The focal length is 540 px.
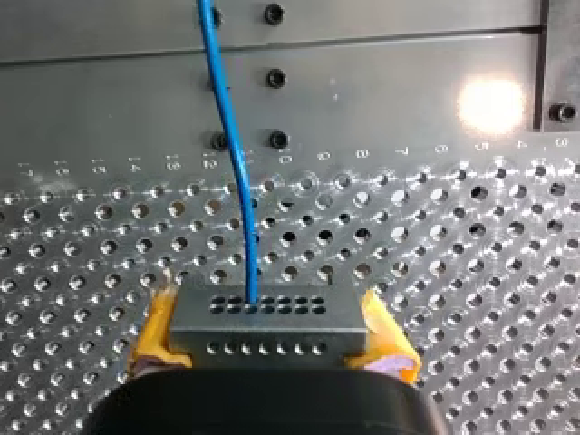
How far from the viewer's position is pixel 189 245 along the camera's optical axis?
0.980 feet

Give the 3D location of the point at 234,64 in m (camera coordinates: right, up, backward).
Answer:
(-0.028, 0.077, -0.277)

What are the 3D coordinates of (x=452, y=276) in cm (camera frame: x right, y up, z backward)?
(8.9, -3.2, -30.4)

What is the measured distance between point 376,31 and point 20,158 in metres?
0.196

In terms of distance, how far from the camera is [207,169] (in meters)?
0.289

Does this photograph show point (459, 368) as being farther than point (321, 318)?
Yes

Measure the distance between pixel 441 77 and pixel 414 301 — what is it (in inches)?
4.73

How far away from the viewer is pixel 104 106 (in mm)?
282

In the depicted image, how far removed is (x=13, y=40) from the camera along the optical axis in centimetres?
27.4

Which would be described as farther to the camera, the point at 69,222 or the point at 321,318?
the point at 69,222

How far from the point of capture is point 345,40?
0.276 m

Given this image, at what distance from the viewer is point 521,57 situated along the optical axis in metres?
0.279

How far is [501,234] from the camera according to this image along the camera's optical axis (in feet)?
0.981

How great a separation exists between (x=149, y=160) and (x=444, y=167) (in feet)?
0.510

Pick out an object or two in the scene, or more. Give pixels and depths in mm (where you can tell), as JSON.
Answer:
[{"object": "grey connector", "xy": [267, 321], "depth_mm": 112}, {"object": "blue cable", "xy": [232, 153]}]

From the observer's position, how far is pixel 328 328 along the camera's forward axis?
11.0 centimetres

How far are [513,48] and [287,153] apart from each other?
122 millimetres

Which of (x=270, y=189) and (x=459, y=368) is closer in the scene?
(x=270, y=189)
